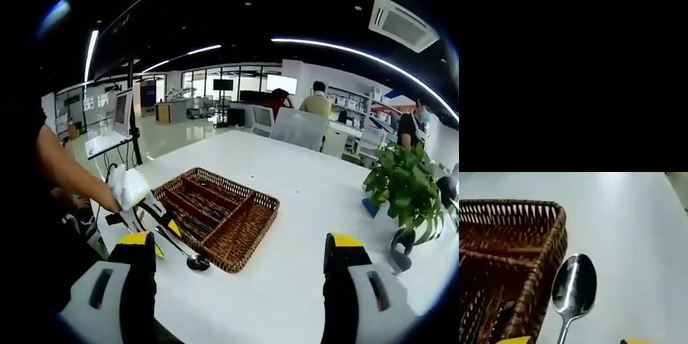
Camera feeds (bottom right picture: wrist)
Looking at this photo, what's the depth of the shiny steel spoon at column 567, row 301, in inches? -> Depth: 6.7 inches.
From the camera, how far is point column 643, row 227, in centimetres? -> That's 26.1 centimetres.
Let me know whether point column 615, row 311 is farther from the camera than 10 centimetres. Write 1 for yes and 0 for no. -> 1
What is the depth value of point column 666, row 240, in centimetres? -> The camera is 23.8 centimetres from point column 666, row 240.
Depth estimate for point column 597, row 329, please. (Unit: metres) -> The camera is 0.158 metres from point column 597, row 329.
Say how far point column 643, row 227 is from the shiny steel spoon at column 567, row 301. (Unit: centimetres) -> About 17.1 centimetres.
